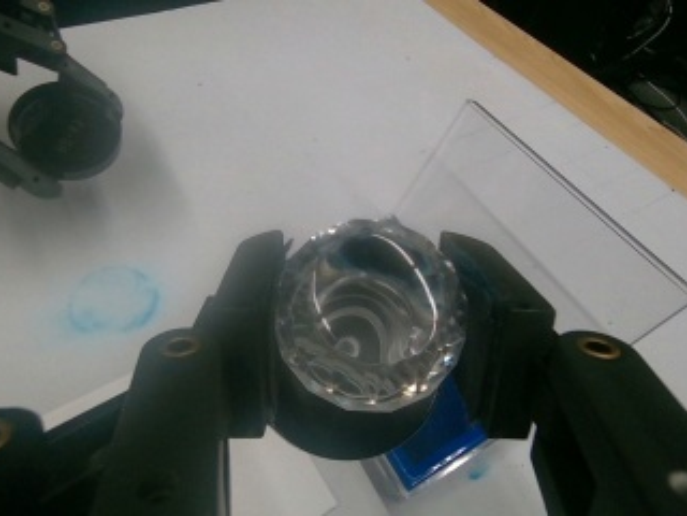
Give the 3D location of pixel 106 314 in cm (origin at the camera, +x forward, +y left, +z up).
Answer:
(25.0, 13.0, -3.1)

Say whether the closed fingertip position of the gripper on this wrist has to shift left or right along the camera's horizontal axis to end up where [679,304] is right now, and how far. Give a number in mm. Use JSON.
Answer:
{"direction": "right", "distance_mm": 131}

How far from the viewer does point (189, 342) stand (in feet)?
0.238

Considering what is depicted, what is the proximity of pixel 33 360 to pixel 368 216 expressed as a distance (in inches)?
8.24

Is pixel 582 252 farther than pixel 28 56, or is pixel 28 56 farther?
pixel 28 56

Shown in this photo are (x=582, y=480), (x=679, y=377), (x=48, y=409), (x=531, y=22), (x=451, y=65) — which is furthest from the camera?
(x=531, y=22)

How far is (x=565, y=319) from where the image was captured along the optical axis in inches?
10.51

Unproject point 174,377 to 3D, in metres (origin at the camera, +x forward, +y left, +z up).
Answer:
(0.064, 0.024, -0.017)

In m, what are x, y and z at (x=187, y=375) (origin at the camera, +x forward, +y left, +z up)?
(0.065, 0.022, -0.017)

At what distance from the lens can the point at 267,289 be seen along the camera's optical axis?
83 millimetres

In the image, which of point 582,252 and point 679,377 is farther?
point 679,377

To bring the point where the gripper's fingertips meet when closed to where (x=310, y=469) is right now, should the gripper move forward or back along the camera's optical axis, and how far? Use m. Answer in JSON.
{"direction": "forward", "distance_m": 0.103}

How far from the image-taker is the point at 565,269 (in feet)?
0.757

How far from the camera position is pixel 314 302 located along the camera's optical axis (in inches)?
3.48

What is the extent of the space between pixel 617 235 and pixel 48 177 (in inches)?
10.70

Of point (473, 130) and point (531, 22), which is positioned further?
point (531, 22)

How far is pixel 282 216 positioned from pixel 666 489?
27.2 centimetres

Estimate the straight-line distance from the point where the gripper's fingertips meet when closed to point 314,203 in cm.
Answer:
20.9

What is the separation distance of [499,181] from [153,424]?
0.222m

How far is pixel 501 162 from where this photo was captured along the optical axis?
239 millimetres

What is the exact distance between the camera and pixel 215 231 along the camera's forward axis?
292mm

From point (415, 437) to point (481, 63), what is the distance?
0.363 m

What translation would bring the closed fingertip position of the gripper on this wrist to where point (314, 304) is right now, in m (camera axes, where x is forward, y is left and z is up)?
(-0.024, 0.009, -0.002)

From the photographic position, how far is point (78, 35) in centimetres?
40.0

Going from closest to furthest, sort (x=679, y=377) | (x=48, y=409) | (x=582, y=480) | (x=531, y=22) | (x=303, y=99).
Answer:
(x=582, y=480)
(x=48, y=409)
(x=679, y=377)
(x=303, y=99)
(x=531, y=22)

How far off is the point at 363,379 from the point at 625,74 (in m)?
1.959

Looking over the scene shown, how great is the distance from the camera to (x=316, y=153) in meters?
0.344
